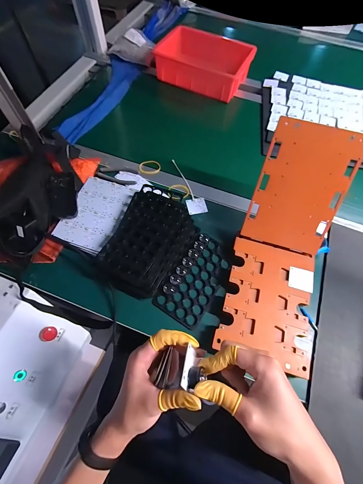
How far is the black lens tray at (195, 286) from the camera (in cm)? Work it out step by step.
Endpoints: (218, 243), (168, 315)
True span ≈ 19.1 cm
Span in pixels = √((218 − 168)² + (315 − 243)²) = 88 px
Focal length ≈ 230 px
Distance from the camera = focal length × true span / span in pixels = 230 × 19.1 / 88 = 49.9 cm
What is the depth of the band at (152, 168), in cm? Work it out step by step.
Endpoints: (138, 168), (161, 168)
True span ≈ 6.4 cm
Span in pixels = 161 − 138 = 23 px
Distance from the camera = focal length × true span / span in pixels = 230 × 6.4 / 23 = 64.0 cm
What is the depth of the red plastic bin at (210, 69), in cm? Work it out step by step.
Endpoints: (154, 46), (247, 76)
True span ≈ 32.8 cm
Span in pixels = √((247 − 154)² + (76 − 46)²) = 98 px
Distance from the camera = focal length × true span / span in pixels = 230 × 32.8 / 98 = 77.0 cm
